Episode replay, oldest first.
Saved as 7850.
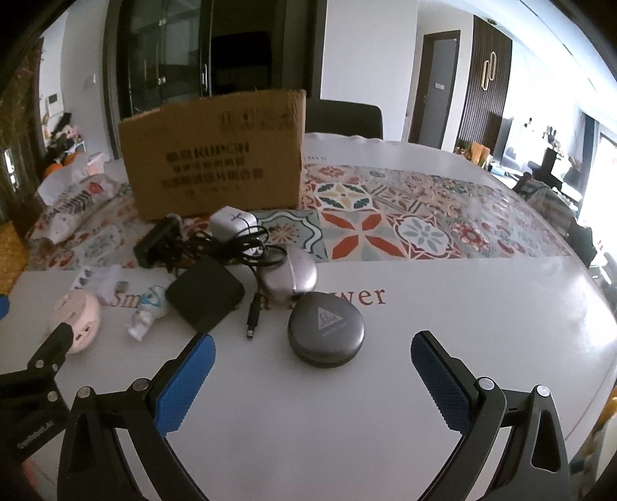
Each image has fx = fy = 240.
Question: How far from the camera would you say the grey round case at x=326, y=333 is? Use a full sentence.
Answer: The grey round case at x=326, y=333 lies at roughly 148 millimeters from the camera.

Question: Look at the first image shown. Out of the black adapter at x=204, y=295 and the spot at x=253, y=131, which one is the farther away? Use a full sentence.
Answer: Of the black adapter at x=204, y=295 and the spot at x=253, y=131, the one sitting further away is the spot at x=253, y=131.

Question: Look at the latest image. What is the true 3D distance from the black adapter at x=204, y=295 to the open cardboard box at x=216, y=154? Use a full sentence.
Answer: Measured in 3D, the distance from the black adapter at x=204, y=295 to the open cardboard box at x=216, y=154 is 158 millimeters.

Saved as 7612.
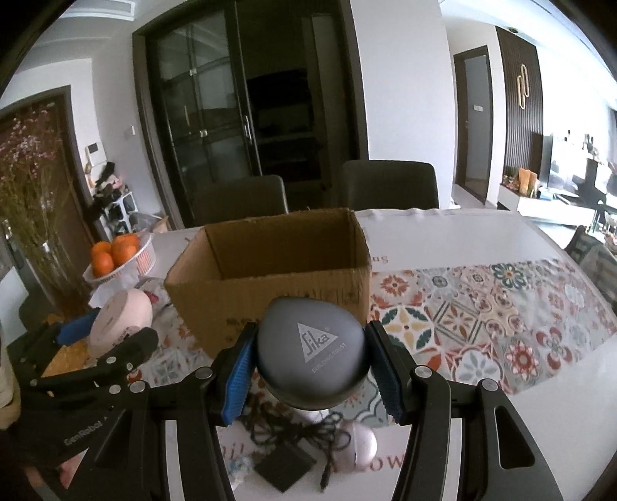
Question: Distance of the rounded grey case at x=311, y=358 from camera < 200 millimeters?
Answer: yes

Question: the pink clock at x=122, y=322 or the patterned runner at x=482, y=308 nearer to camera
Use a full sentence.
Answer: Looking at the pink clock at x=122, y=322 and the patterned runner at x=482, y=308, what sits nearer the lens is the pink clock.

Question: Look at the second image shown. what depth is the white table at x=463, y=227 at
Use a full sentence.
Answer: By my estimate, the white table at x=463, y=227 is 540 millimeters from the camera.

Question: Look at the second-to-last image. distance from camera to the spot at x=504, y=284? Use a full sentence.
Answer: The distance between the lens and the spot at x=504, y=284 is 224 millimeters.

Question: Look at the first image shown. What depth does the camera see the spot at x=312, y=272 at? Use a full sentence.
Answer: By my estimate, the spot at x=312, y=272 is 192 millimeters from the camera.

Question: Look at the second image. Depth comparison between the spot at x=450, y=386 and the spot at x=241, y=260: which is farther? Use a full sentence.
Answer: Depth comparison of the spot at x=450, y=386 and the spot at x=241, y=260: the farther is the spot at x=241, y=260.

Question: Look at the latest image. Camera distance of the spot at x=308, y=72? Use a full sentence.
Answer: The spot at x=308, y=72 appears at a camera distance of 1187 millimeters.

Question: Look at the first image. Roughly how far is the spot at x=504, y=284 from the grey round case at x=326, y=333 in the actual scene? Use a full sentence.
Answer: As the crow flies, the spot at x=504, y=284 to the grey round case at x=326, y=333 is 244 millimeters.

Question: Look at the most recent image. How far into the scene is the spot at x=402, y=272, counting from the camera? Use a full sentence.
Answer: In camera coordinates, the spot at x=402, y=272 has a depth of 430 millimeters.

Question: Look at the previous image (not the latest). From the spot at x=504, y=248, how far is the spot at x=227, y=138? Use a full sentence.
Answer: Measured point to point, the spot at x=504, y=248 and the spot at x=227, y=138 are 407 millimeters apart.

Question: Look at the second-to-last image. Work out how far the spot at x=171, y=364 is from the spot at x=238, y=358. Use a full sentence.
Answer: The 3D distance between the spot at x=171, y=364 and the spot at x=238, y=358 comes to 86 millimeters.

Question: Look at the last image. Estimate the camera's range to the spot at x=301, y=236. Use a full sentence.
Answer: The distance between the camera and the spot at x=301, y=236 comes out to 331 millimeters.

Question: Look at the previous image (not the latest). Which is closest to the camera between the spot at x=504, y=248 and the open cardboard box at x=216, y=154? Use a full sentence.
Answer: Of the two, the spot at x=504, y=248 and the open cardboard box at x=216, y=154, the one nearest the camera is the open cardboard box at x=216, y=154.

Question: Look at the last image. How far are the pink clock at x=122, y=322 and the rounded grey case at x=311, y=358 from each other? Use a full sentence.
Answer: The distance from the pink clock at x=122, y=322 to the rounded grey case at x=311, y=358 is 129 millimeters.

